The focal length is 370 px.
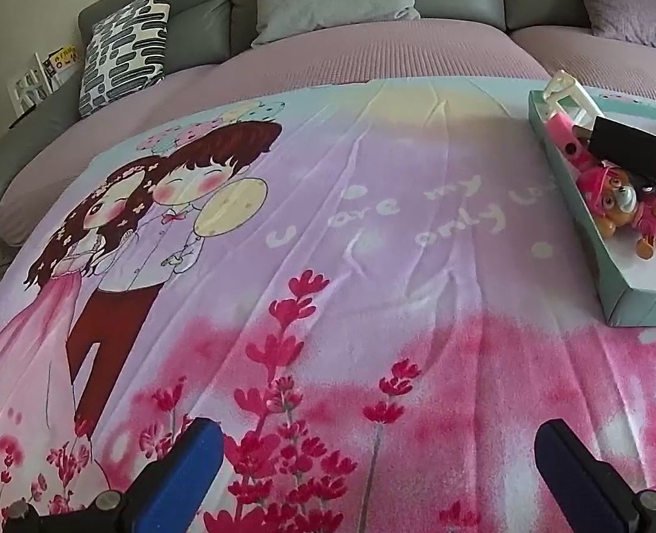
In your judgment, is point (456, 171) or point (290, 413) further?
point (456, 171)

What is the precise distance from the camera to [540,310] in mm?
159

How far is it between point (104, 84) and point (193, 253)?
1.079 meters

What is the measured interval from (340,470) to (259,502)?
0.122 feet

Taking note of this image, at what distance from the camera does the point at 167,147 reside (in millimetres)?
414

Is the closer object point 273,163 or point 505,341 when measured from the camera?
point 505,341

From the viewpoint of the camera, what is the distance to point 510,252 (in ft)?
0.622

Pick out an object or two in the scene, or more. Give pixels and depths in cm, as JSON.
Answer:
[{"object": "patterned cloth", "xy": [318, 263], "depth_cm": 21.7}]

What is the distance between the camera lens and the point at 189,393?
0.572 ft

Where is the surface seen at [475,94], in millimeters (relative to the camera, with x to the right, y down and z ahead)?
(146, -185, 336)

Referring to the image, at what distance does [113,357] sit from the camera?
0.678ft

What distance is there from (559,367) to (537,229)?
0.312ft

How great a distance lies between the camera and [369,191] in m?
0.256

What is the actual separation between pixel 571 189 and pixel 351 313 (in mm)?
151

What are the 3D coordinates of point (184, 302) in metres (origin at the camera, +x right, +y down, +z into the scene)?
(-0.092, 0.021, 0.223)

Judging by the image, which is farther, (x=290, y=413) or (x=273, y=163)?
(x=273, y=163)

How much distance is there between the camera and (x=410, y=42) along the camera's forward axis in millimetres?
548

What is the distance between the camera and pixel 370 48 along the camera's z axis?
0.552m
